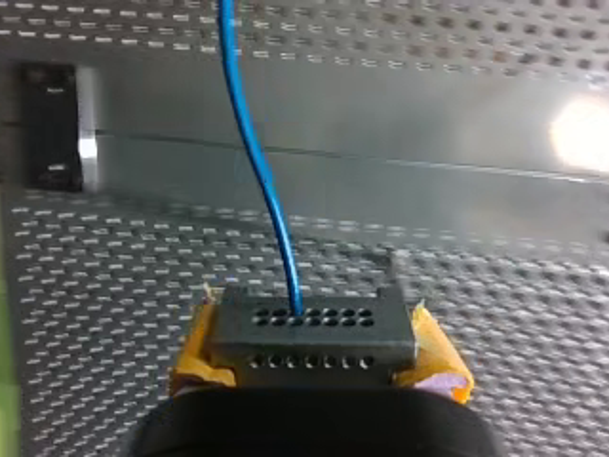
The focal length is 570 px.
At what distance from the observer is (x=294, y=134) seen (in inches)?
17.45

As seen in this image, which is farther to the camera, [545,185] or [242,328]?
[545,185]

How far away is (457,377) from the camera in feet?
0.36

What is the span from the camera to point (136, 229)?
1.557 ft

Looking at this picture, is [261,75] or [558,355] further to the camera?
[558,355]

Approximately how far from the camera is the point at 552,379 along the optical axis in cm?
47.5

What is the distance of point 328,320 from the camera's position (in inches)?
4.67

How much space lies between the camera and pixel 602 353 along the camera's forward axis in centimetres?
46.5

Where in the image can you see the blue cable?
(267, 191)

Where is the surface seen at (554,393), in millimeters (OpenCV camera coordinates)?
(209, 138, 478)

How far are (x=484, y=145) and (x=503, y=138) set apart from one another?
14 mm

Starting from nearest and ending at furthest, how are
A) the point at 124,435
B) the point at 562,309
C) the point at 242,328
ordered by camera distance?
the point at 242,328 → the point at 562,309 → the point at 124,435

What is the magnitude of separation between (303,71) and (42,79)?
0.20 metres

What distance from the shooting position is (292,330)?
0.380 ft

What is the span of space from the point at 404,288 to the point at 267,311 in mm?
359

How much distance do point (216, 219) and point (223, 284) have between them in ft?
0.18

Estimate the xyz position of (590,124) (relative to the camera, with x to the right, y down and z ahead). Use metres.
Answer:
(0.209, -0.076, 0.423)

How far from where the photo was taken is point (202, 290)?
0.48m
